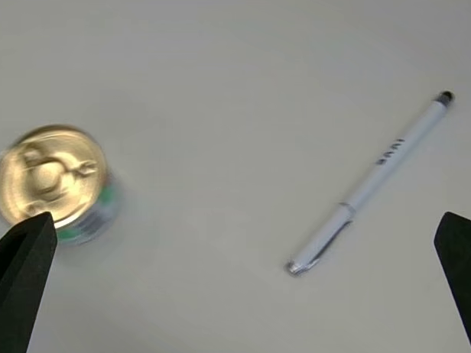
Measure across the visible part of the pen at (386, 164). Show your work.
Physical span ~ 16.1 cm
Opposite edges: (292, 274), (450, 92)
Apparent span = sqrt((450 - 292)**2 + (274 - 92)**2) = 241 px
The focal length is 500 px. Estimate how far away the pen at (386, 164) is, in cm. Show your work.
Depth = focal length * physical span / apparent span = 500 * 16.1 / 241 = 33.4 cm
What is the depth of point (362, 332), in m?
0.286
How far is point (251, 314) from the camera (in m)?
0.301
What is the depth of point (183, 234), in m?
0.325
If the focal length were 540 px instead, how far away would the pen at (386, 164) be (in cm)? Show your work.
Depth = focal length * physical span / apparent span = 540 * 16.1 / 241 = 36.1 cm
